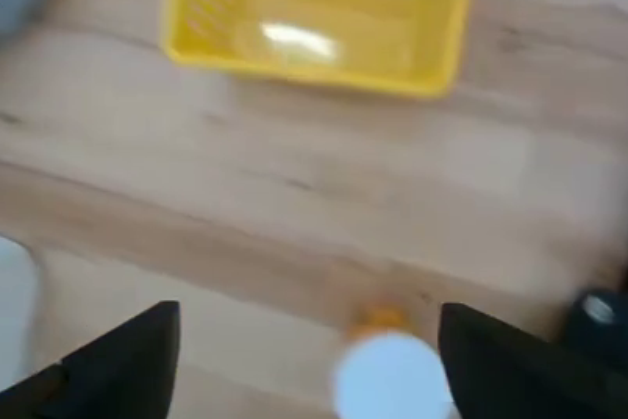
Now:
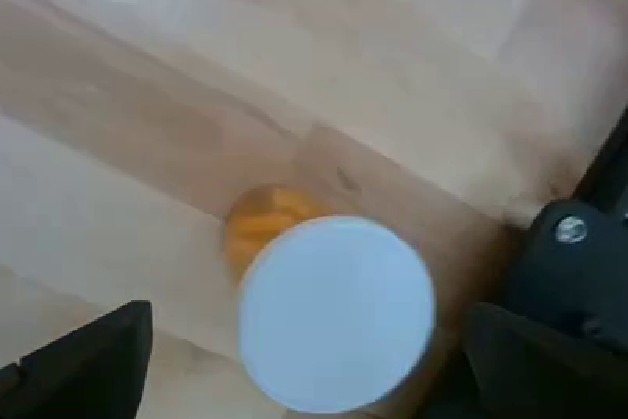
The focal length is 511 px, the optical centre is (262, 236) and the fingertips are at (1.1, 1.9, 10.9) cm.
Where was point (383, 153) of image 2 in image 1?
[447, 273]
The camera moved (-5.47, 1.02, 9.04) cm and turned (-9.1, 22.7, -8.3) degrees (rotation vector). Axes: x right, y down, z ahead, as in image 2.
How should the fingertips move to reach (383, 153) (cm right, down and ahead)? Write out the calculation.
In image 1: (447, 273)
Lens distortion: small
With the camera's turn undone = (447, 273) rotated by (9.1, -22.7, 8.3) degrees = (236, 202)
Shift in x = 236 − 383 = -147 px
Pixels from centre = 236 − 262 = -26 px
Depth = (focal length × move right − pixels from centre × move ahead) / shift = (511 × (-5.47) − (-26) × 9.04) / (-147) = (-2795.17 − (-235.04)) / (-147) = -2560.13 / (-147) = 17.4 cm
Right of the camera = (x − centre x) × depth / focal length = (383 − 262) × 17.4 / 511 = 4.1 cm
Down from the camera = (y − centre y) × depth / focal length = (153 − 236) × 17.4 / 511 = -2.8 cm
Offset = (right, down, depth) − fingertips = (4.1, -2.8, 17.4) − (1.1, 1.9, 10.9) = (3.0, -4.7, 6.5) cm
Between the fingers? no
